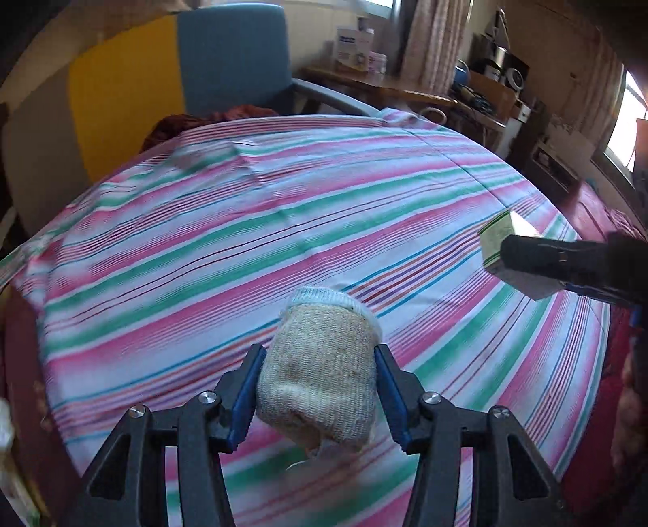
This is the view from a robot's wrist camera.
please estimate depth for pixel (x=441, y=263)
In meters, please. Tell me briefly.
In camera coordinates, pixel (x=441, y=263) has a depth of 0.210 meters.

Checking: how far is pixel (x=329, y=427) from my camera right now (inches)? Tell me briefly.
The z-distance from the camera to pixel (x=329, y=427) is 3.3 inches.

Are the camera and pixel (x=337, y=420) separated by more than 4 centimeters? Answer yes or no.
yes

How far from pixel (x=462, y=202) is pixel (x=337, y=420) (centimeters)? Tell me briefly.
The direct distance between pixel (x=337, y=420) and pixel (x=462, y=202) works out to 31.1 centimeters.

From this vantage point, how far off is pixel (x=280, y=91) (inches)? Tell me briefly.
The z-distance from the camera to pixel (x=280, y=91) is 26.1 inches.

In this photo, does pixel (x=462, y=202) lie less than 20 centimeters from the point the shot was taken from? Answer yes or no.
no

